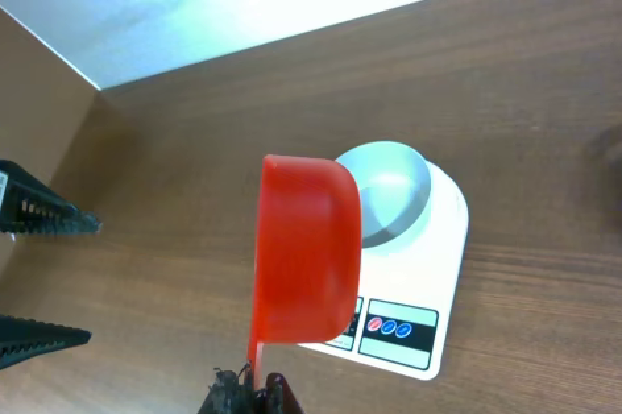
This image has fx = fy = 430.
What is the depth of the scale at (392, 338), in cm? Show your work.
True size ≈ 21.0 cm
Opposite edges: (370, 364), (411, 147)
Size in pixels = √((411 - 370)² + (364 - 147)²) = 221 px
Depth = focal length × true size / size in pixels = 430 × 21.0 / 221 = 40.9 cm
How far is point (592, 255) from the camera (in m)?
0.364
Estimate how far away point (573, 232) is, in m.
0.379
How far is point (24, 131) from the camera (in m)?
0.946
